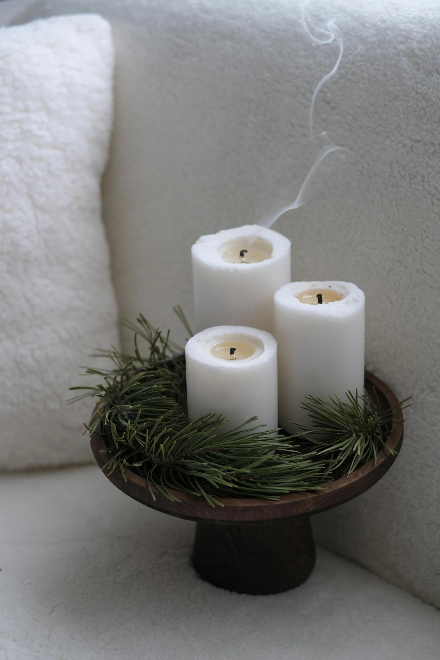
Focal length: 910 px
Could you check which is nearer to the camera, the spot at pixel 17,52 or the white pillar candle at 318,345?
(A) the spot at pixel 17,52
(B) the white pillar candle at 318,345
B
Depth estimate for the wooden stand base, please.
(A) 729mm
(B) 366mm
A
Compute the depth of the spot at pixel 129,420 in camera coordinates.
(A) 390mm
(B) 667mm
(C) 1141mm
B
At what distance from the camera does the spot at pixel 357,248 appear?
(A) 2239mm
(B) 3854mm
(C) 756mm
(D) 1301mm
C
